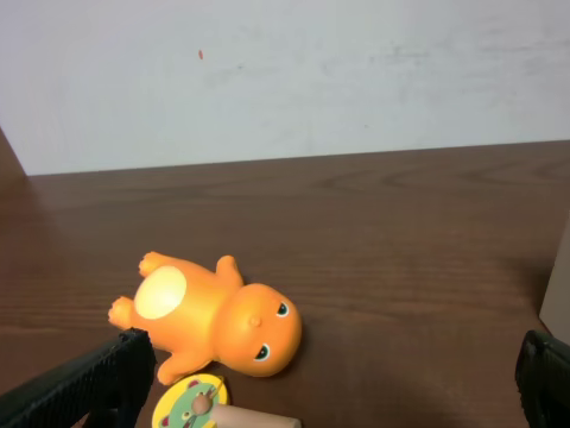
Question: If the image gets a direction arrow showing which way the gripper must move to reach the rattle toy seen at column 192, row 406, does it point left or right?
Answer: Left

Question: Viewing the camera frame correctly, on which side of the gripper is the rattle toy seen at column 192, row 406, left or right?
Answer: Left

